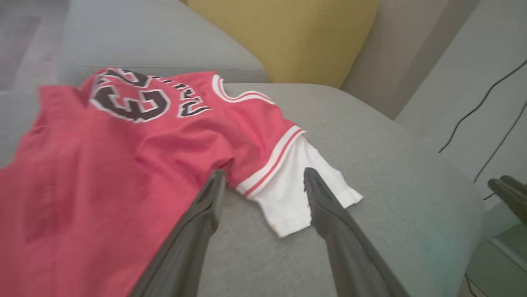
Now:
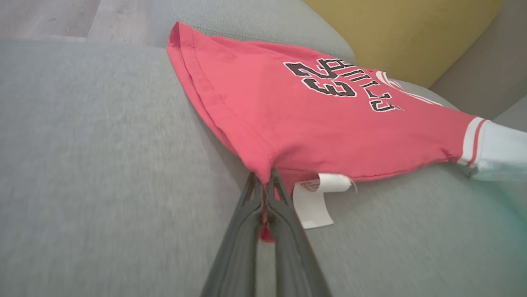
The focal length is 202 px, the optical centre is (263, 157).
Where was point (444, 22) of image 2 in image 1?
[328, 27]
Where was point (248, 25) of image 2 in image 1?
[145, 56]
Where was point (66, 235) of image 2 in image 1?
out of view
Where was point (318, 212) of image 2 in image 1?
hidden
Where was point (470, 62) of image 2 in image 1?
[368, 57]
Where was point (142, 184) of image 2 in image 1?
out of view
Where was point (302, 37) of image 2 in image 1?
[204, 59]
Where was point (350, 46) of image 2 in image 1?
[260, 61]
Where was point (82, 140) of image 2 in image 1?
out of view
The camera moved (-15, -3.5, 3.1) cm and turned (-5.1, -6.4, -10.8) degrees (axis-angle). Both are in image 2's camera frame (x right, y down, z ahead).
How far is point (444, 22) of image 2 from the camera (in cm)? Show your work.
Same point in image 1: (328, 27)
Lens distortion: too large to triangulate
Depth by eye ≈ 50.5 cm
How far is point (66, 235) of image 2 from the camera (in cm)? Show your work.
Same point in image 1: out of view, so can't triangulate
Depth by eye ≈ 9.3 cm
